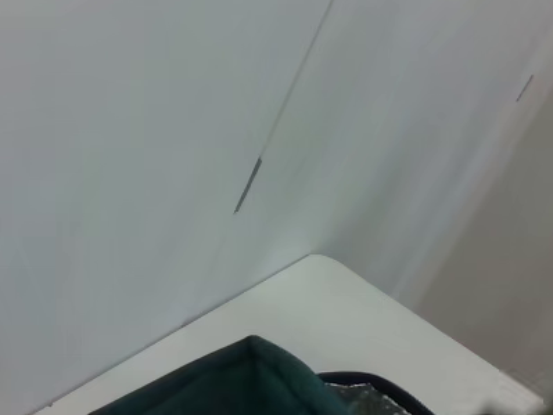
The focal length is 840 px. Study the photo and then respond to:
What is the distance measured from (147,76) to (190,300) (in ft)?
0.851

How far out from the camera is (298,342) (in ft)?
2.233

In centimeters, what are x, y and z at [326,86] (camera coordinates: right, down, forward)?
(3.3, -8.2, 57.2)

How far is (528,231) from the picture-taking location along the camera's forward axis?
63.83 inches

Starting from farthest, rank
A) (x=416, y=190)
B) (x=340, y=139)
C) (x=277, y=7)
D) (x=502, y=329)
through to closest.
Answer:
(x=502, y=329)
(x=416, y=190)
(x=340, y=139)
(x=277, y=7)

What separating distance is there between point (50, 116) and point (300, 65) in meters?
0.212

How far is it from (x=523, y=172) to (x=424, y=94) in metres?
0.857

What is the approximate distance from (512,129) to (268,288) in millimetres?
811

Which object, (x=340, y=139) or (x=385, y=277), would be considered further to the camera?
(x=385, y=277)

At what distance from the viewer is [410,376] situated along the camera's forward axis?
70.8cm

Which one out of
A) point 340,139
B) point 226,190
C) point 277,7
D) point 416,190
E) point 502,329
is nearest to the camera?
point 277,7

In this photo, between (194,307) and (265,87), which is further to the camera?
(194,307)

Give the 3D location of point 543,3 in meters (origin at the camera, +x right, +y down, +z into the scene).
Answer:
(0.307, -0.236, 1.006)

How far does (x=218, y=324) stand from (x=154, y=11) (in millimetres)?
346

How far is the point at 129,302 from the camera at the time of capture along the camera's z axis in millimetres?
515

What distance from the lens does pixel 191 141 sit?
45.5 centimetres

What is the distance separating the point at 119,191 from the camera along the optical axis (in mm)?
421

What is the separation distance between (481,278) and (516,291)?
0.067 m

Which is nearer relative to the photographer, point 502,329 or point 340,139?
point 340,139

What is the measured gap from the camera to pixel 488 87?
103.1 cm

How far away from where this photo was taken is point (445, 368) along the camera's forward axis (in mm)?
743

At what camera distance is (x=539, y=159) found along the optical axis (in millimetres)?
1578

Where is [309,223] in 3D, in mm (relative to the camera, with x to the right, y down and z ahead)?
(29, 14, 744)
